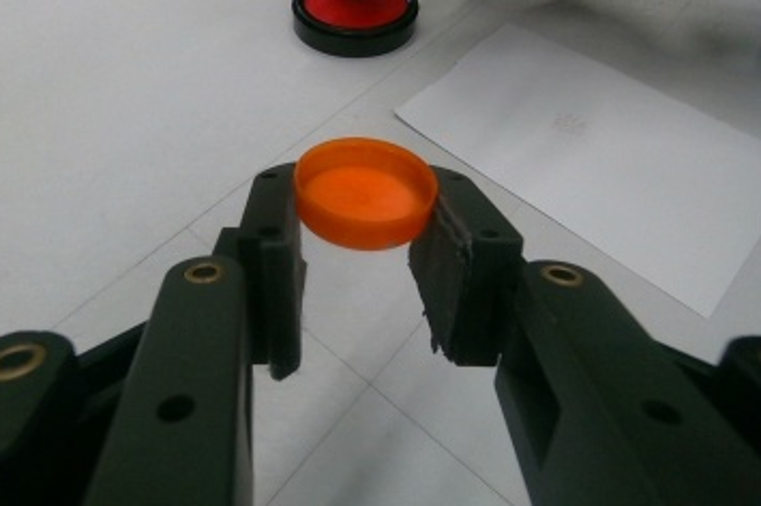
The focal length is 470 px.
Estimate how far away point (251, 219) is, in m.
0.087
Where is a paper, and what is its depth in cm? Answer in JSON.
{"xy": [652, 179], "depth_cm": 19.8}
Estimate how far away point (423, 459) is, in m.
0.136
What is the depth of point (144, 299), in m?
0.165
